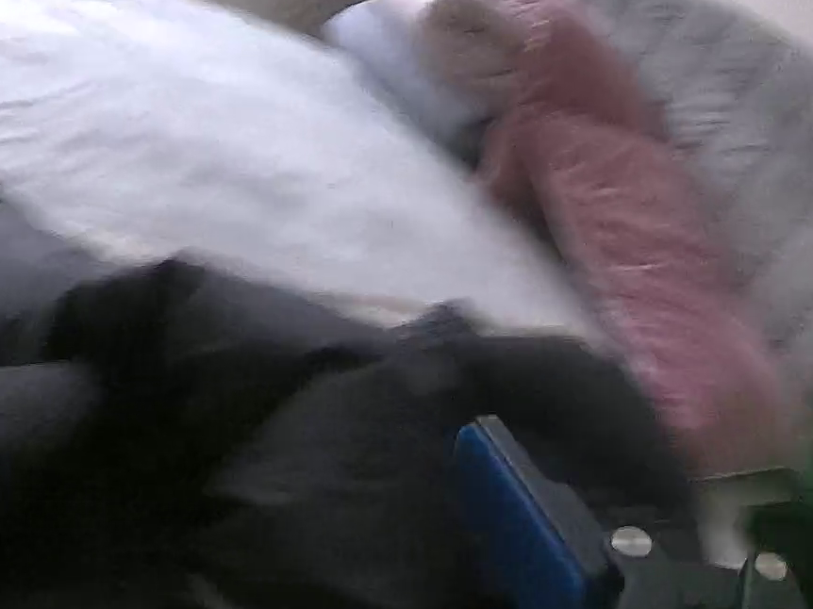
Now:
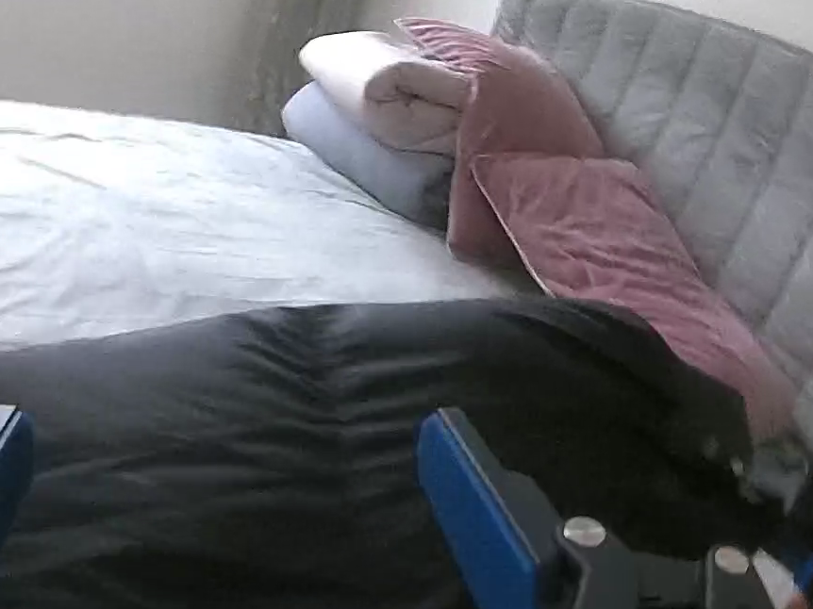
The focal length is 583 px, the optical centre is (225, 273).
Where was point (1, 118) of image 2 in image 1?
out of view
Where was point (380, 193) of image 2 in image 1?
[424, 116]
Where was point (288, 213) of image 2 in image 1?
[323, 115]
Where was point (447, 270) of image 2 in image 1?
[480, 207]
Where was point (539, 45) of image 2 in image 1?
[607, 16]
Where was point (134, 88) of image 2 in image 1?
out of view
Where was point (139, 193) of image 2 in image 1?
[171, 62]
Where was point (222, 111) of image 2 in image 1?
[267, 17]
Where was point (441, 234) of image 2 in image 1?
[480, 170]
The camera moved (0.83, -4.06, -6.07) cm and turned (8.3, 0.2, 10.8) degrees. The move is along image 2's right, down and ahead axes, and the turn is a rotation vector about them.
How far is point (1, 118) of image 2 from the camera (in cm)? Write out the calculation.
Match in image 1: out of view, so can't triangulate
Estimated depth ≈ 103.9 cm
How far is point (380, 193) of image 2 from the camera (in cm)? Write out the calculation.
Match in image 1: (424, 116)
Lens distortion: too large to triangulate
Estimated depth ≈ 114.8 cm
